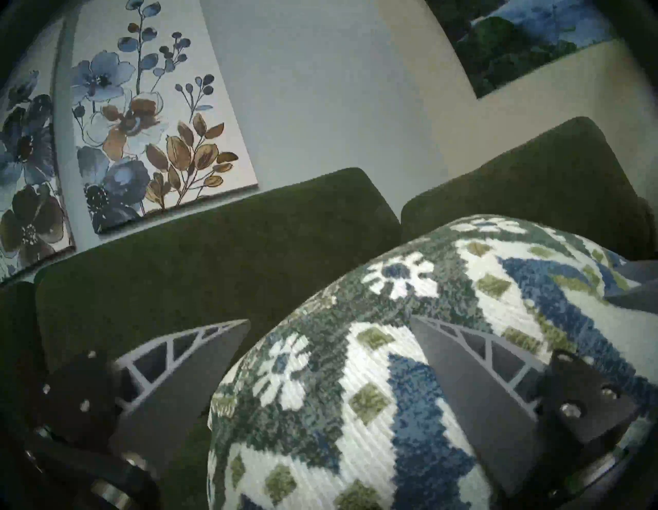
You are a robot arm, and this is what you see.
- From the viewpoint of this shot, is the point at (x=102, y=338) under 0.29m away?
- No
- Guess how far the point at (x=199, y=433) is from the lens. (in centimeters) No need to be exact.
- About 37cm
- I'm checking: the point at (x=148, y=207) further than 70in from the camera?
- No
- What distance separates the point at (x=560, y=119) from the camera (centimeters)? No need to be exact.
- About 91cm
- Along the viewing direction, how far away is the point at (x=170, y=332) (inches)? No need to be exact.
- About 18in
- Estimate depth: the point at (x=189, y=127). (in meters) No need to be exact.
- About 0.87m
